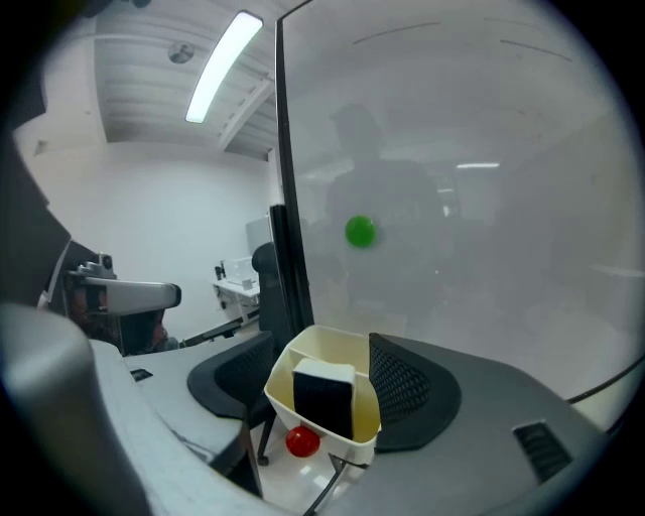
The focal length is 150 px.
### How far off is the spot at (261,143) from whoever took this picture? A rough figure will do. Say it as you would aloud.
two hundred thirty centimetres

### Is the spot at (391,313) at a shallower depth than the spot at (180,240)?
yes

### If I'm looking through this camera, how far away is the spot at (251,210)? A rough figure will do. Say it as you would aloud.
two hundred thirty-nine centimetres

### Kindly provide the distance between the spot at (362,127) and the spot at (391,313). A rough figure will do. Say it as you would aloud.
twenty centimetres

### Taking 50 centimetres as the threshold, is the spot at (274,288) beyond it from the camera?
yes

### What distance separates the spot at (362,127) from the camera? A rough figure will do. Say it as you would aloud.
thirteen centimetres

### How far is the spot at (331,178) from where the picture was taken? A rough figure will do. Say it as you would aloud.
sixteen centimetres

